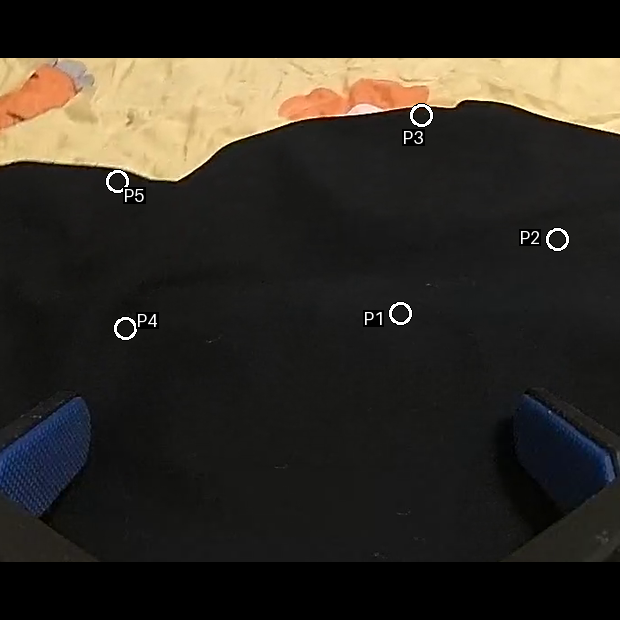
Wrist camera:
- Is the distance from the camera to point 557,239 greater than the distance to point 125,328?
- Yes.
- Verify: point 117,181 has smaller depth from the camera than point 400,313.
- No.
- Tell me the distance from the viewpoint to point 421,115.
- Around 25.3 cm.
